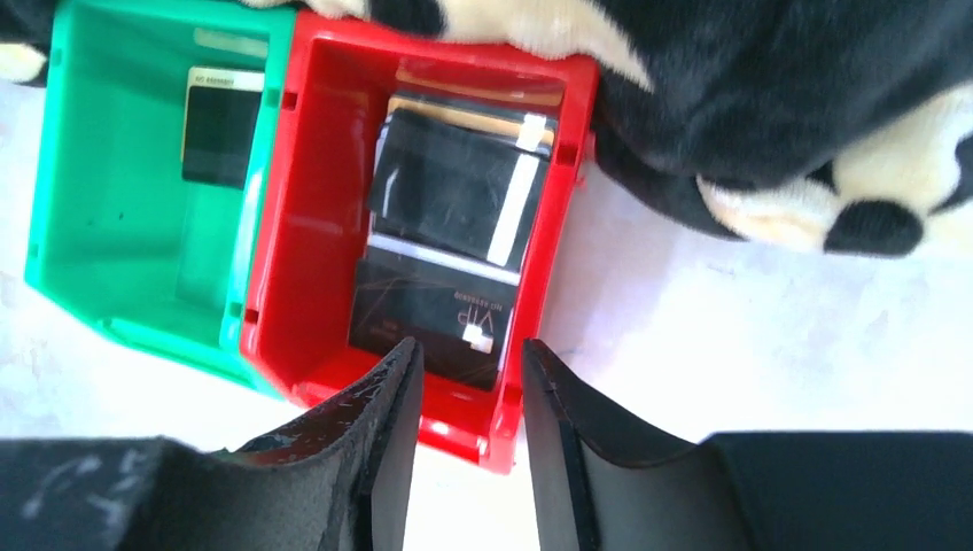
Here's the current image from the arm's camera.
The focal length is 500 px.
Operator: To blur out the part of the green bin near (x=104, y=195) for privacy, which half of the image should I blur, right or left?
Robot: Left.
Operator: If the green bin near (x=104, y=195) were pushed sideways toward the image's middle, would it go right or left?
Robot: Right.
